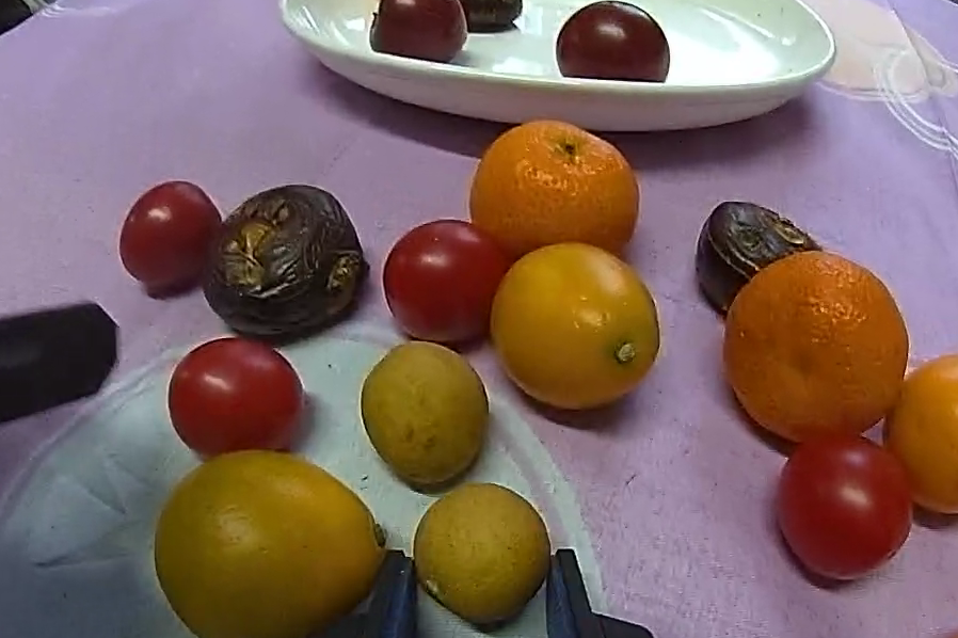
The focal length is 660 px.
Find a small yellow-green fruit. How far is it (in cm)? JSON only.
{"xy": [479, 539], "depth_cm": 11.2}
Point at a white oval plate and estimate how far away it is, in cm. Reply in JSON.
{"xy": [692, 107], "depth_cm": 19.1}
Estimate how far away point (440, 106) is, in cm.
20.8
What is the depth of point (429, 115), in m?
0.234
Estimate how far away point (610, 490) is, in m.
0.141
